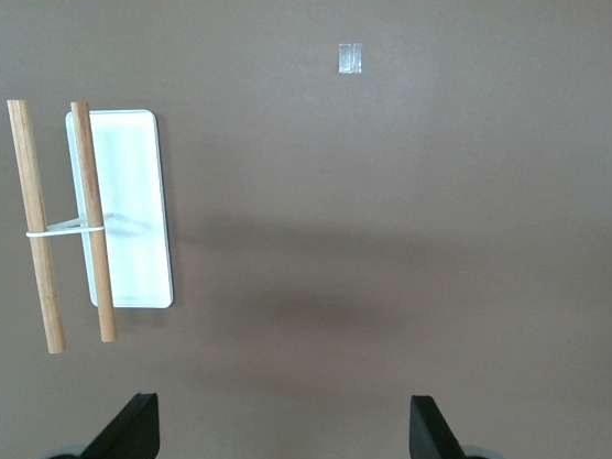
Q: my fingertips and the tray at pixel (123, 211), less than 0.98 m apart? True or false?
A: True
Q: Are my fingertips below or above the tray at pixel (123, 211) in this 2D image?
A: Below
